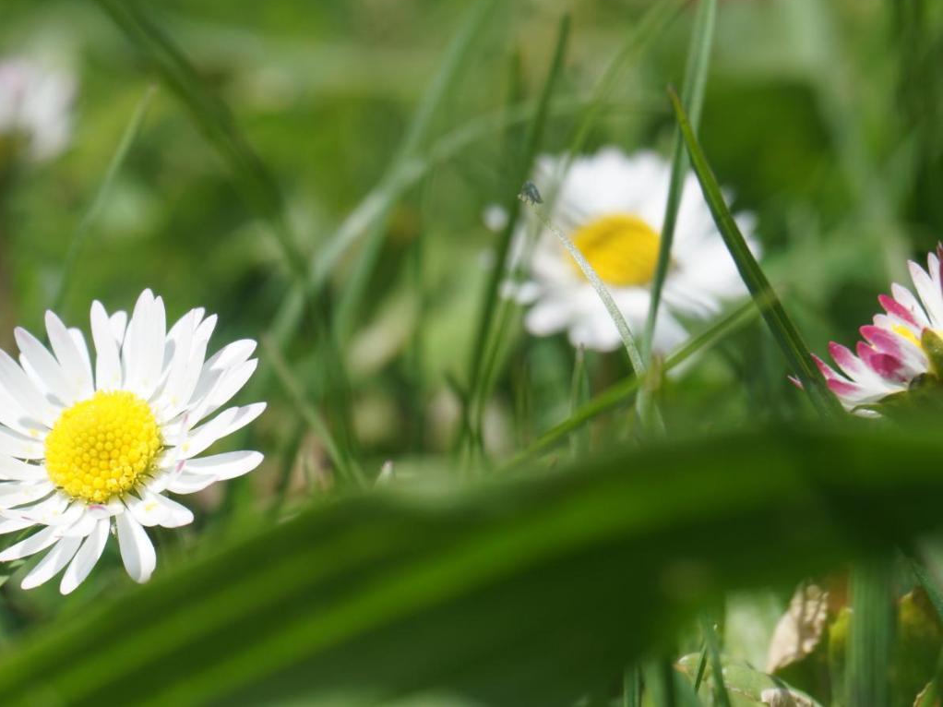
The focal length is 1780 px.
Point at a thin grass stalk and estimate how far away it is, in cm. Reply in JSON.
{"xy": [509, 231], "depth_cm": 14.0}
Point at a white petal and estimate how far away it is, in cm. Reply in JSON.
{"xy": [144, 345], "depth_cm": 12.2}
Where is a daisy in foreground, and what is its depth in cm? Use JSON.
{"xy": [96, 437], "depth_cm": 11.8}
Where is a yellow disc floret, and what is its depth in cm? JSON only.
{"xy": [102, 446], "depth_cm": 11.8}
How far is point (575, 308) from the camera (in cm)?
15.4
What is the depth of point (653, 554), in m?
0.080
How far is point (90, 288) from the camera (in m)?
0.202
